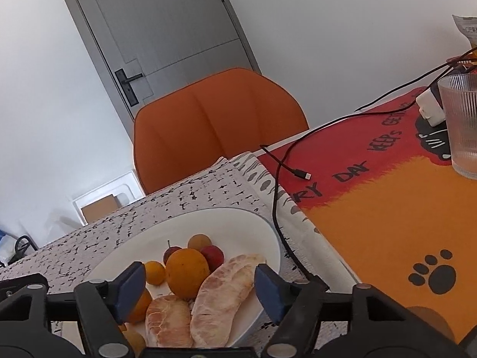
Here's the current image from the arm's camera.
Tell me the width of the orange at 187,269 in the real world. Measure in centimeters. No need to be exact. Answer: 3 centimeters
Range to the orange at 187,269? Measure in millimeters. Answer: 230 millimeters
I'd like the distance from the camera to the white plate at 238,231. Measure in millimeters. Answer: 262 millimeters
